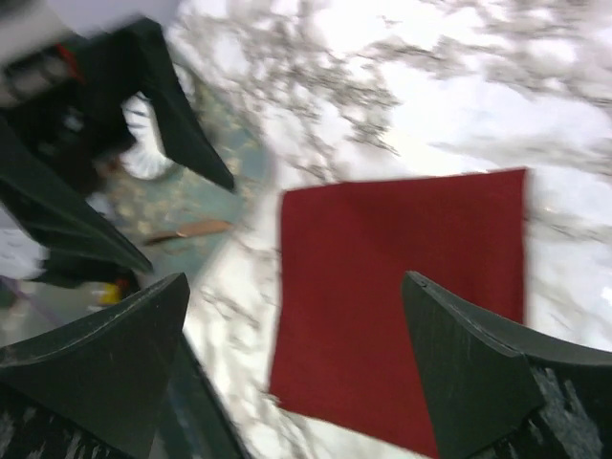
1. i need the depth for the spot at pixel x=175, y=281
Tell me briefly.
That's 5.4 inches.
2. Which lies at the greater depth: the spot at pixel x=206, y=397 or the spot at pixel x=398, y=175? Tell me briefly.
The spot at pixel x=206, y=397 is deeper.
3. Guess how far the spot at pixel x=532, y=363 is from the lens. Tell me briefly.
That's 2.5 inches.
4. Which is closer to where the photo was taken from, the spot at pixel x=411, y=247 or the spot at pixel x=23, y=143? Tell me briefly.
I'd say the spot at pixel x=23, y=143.
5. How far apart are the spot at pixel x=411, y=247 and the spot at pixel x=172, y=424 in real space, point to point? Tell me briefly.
Close to 17.1 inches.
